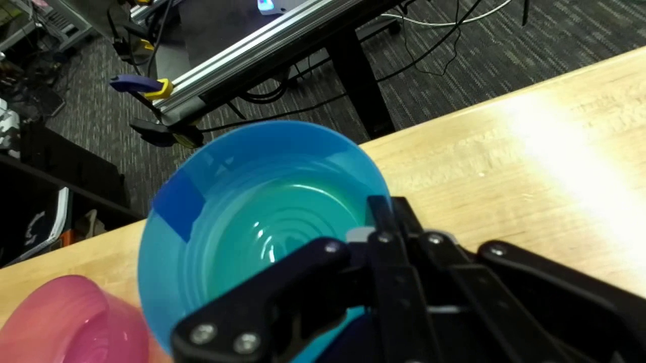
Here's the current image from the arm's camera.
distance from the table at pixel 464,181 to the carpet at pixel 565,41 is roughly 1378 mm
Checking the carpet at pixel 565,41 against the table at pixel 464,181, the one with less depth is the table.
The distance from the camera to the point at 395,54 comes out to 1542 mm.
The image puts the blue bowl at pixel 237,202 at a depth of 215 mm.
